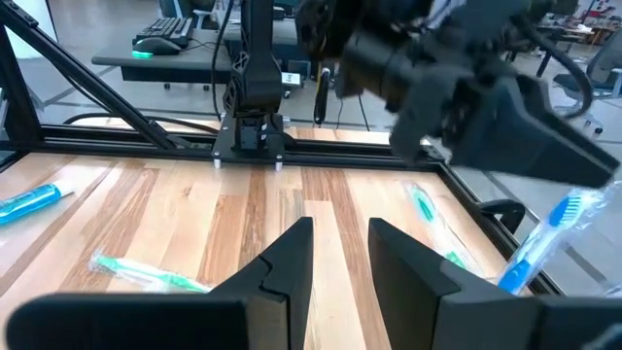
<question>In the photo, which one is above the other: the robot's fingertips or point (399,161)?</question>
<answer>point (399,161)</answer>
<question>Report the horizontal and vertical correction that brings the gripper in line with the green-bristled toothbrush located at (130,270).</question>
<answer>211 millimeters to the left, 165 millimeters down</answer>
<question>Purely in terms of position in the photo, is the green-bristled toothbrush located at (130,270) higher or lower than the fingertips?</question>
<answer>lower</answer>
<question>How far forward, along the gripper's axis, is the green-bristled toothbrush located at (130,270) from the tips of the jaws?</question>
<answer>192 millimeters</answer>
